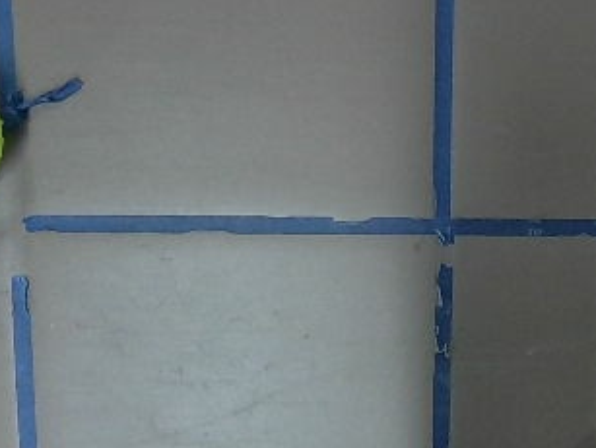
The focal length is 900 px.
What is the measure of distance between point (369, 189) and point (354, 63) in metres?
0.070

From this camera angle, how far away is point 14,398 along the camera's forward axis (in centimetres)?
53.9

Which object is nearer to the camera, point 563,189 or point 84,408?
point 563,189

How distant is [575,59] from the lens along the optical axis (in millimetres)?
490

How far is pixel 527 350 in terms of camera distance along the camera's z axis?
1.673 ft

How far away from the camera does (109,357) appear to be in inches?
20.93

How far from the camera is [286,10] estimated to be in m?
0.501

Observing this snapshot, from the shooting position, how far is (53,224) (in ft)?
1.722

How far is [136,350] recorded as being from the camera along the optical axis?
530mm

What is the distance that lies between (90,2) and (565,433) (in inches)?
14.25

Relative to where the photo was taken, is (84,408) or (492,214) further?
(84,408)

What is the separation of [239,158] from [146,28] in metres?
0.085

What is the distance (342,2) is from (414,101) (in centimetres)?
6.6

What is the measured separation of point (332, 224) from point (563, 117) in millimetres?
143

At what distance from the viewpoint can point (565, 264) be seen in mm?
503

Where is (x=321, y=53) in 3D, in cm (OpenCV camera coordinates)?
(1.3, -9.4, 50.2)

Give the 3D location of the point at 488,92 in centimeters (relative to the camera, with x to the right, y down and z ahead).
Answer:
(10.6, -7.4, 49.6)

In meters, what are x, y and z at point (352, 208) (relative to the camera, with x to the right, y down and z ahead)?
(0.031, -0.009, 0.510)

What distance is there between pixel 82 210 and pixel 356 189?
0.503 ft

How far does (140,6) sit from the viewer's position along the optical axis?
508mm
